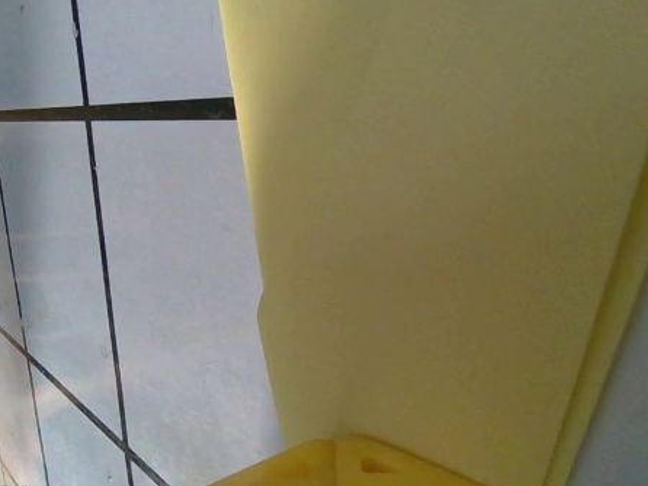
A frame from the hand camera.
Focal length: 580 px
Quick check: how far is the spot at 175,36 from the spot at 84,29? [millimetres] 45 mm
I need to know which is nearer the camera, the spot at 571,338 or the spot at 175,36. the spot at 571,338
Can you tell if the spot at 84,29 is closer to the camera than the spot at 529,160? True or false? false
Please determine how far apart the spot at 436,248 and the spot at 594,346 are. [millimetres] 22 mm
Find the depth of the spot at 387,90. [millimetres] 76 mm
